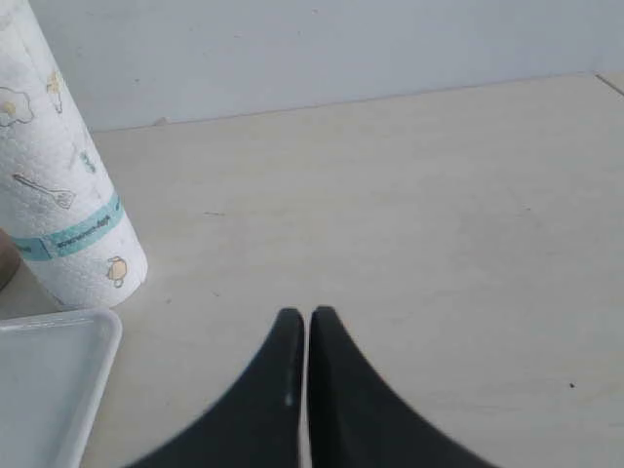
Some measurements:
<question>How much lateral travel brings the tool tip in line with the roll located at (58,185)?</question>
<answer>Around 16.9 cm left.</answer>
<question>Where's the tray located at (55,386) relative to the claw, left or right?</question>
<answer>Pretty sure it's left.</answer>
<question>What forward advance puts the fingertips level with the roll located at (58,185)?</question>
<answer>Around 21.7 cm to go.</answer>
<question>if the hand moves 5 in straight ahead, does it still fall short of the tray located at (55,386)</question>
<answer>Yes</answer>
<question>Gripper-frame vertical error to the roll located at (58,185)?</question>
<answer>It's 2.6 cm down in the gripper's frame.</answer>
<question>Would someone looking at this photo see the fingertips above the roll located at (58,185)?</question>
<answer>No.</answer>
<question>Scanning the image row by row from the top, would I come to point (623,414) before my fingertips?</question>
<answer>No.</answer>
